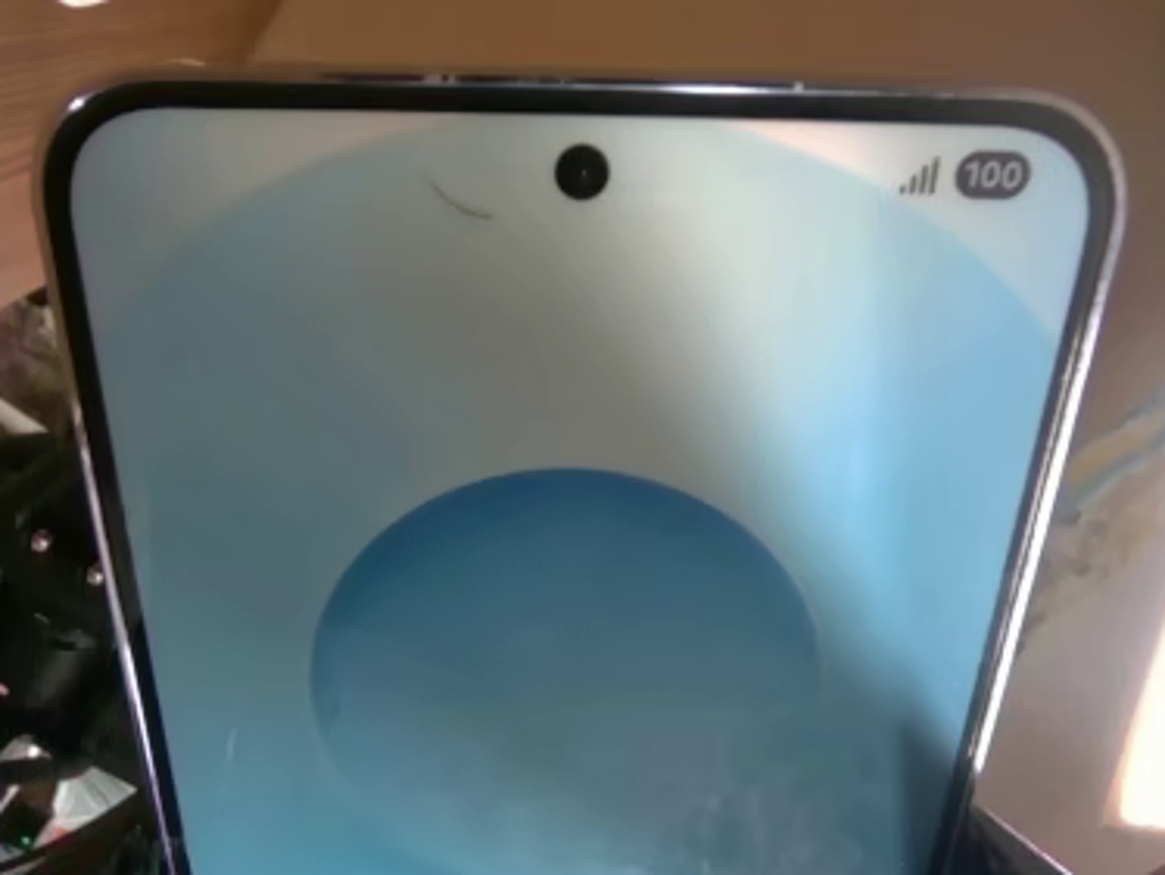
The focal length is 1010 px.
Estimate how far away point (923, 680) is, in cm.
8.1
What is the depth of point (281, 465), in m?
0.074
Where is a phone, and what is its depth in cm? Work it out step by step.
Location: (577, 365)
Opposite edges: (110, 565), (1029, 565)
Span in pixels = 1029 - 110 = 919 px
True span ≈ 7.1 cm
Depth = focal length * true span / span in pixels = 1010 * 7.1 / 919 = 7.8 cm
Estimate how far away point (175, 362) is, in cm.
7.1
